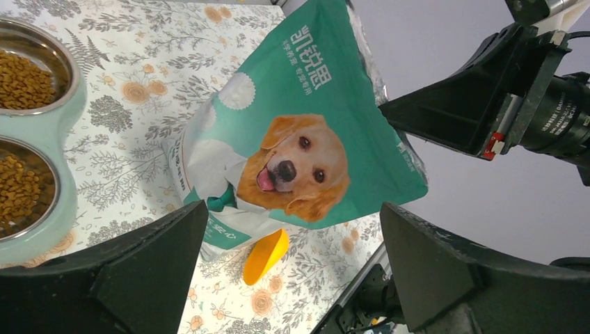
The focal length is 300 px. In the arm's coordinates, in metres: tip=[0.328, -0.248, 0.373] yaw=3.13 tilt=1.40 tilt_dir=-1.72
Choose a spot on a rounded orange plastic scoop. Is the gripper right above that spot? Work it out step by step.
Rounded orange plastic scoop: pixel (271, 247)
Going straight down, the gripper lands at: (126, 280)
Gap right in the picture: about 0.197 m
Gap up in the picture: about 0.064 m
Picture right, in the arm's axes = (cos(yaw), sin(yaw)) = (cos(3.13), sin(3.13)) = (-1.000, 0.012)
Picture up, in the arm's axes = (-sin(yaw), cos(yaw)) = (-0.012, -1.000)
Move = gap right * picture right + gap up * picture up = 0.197 * (-1.000, 0.012) + 0.064 * (-0.012, -1.000) = (-0.198, -0.062) m
Target = tip + move = (0.328, -0.248) + (-0.198, -0.062) = (0.130, -0.310) m
Length of the move = sqrt((-0.198)^2 + (-0.062)^2) = 0.207 m
Lined up (within 0.02 m)? 0.207 >= 0.02, so no
